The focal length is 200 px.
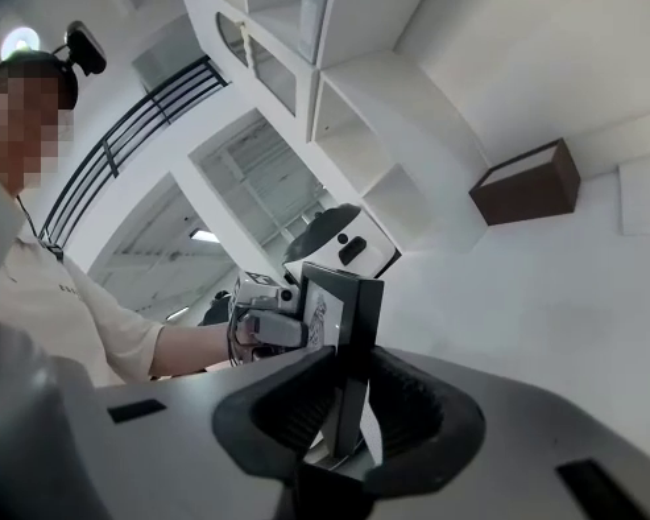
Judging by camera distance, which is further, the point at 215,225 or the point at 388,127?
the point at 215,225

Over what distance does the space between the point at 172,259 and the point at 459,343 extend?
4712 mm

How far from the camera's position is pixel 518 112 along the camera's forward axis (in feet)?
0.749

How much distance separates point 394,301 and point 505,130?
1.592 feet

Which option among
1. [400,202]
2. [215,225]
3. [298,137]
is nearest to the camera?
[400,202]

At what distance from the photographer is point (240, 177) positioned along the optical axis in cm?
271.5

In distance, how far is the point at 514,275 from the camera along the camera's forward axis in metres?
0.220

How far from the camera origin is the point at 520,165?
0.256 m

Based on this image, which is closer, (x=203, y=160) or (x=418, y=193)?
(x=418, y=193)

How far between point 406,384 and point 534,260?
30.7 centimetres

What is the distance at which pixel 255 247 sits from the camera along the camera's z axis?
163.0cm

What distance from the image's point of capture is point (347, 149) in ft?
1.943

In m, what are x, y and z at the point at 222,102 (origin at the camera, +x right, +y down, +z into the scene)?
(-1.057, -1.494, 1.554)

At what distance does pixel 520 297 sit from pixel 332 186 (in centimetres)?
139.5

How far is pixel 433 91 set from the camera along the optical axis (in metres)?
0.345

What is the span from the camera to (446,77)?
0.307 meters

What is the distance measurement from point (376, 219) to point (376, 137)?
29.4 cm

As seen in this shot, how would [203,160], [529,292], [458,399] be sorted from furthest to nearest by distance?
[203,160] → [529,292] → [458,399]

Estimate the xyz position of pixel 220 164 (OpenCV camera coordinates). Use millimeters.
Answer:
(-1286, -1124, 2179)

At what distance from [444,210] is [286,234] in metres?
4.333

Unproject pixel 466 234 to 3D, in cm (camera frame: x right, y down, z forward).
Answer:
(30.1, -5.4, 36.0)

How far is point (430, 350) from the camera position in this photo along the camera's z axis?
0.259 meters

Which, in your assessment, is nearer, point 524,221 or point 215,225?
point 524,221
